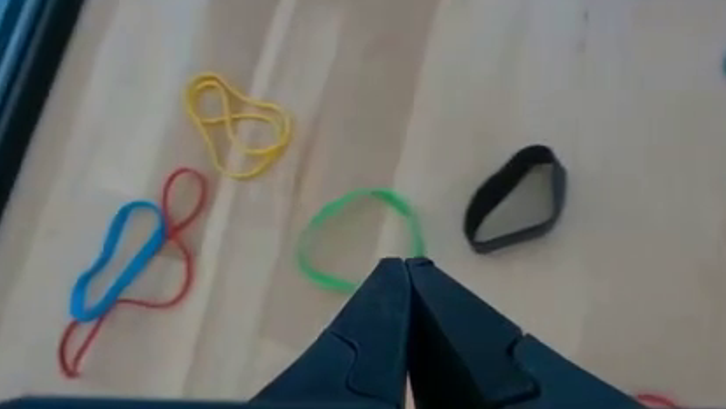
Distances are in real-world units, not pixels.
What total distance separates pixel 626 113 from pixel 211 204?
0.681 ft

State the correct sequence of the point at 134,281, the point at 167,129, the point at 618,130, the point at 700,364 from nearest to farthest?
the point at 700,364, the point at 618,130, the point at 134,281, the point at 167,129

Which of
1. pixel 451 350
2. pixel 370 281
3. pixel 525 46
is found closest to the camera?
pixel 451 350

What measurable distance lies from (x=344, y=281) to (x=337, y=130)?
78 millimetres

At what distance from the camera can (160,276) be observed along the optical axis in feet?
0.981

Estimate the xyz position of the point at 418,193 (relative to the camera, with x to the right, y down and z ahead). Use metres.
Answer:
(0.026, -0.005, 0.272)

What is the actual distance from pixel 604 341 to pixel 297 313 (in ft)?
0.442

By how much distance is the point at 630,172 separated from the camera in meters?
0.249

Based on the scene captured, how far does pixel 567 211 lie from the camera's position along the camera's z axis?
25.2 cm

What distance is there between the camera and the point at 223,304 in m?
0.285

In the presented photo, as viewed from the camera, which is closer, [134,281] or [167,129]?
[134,281]

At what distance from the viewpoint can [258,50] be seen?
0.319 meters

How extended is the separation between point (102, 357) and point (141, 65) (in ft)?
0.565

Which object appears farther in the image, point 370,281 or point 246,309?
point 246,309

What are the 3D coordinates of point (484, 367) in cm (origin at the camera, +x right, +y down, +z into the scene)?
(1.4, 1.9, 6.6)

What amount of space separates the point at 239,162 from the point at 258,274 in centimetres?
6.3

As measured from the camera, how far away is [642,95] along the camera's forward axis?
256 millimetres

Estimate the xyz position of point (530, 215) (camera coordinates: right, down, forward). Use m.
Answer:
(0.074, 0.005, 0.256)

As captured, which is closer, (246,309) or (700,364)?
(700,364)

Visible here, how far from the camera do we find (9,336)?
1.036ft

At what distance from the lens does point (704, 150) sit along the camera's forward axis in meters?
0.244

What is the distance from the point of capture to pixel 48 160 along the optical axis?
342 millimetres

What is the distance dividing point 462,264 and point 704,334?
0.096 m
